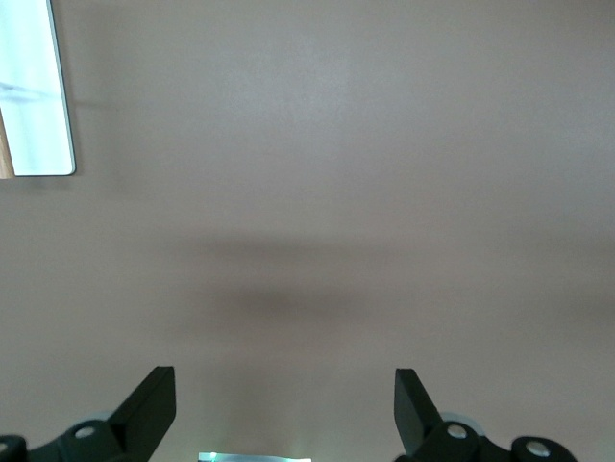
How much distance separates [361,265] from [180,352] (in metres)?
0.33

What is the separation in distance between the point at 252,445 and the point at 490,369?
43.7 cm

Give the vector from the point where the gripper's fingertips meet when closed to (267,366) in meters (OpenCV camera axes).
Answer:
(-0.061, 0.156, 0.456)

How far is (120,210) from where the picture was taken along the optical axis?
0.55 m

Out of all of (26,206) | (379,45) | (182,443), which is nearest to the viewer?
(379,45)

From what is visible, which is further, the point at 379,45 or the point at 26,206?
the point at 26,206

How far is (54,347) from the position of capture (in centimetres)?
60.2

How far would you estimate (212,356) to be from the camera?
2.012ft

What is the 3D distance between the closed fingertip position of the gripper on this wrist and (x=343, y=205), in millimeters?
412

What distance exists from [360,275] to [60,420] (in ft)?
1.88

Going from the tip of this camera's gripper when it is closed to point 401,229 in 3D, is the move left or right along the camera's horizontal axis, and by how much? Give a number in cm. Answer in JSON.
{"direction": "right", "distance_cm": 14.9}

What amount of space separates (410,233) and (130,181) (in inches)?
16.72

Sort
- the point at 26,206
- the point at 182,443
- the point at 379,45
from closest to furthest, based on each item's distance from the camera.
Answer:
the point at 379,45 < the point at 26,206 < the point at 182,443

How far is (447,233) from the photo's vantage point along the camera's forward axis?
0.57 meters

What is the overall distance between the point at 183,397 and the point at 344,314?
0.31m

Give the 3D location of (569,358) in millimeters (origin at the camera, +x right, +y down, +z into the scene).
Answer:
(442, 210, 630)

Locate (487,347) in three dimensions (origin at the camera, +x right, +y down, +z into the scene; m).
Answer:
(0.297, 0.189, 0.621)

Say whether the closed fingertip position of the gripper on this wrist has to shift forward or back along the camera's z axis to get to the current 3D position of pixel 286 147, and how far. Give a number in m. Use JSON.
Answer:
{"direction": "forward", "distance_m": 0.370}

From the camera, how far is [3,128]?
47.1 centimetres

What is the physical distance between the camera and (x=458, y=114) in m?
0.53

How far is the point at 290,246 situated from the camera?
0.57m

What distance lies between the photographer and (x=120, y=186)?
0.54 meters

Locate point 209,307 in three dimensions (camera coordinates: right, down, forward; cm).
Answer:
(-16.0, 11.5, 59.2)

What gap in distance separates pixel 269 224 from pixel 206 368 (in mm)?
268

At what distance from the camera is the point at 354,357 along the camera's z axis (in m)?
0.62

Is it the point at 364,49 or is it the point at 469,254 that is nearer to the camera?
the point at 364,49
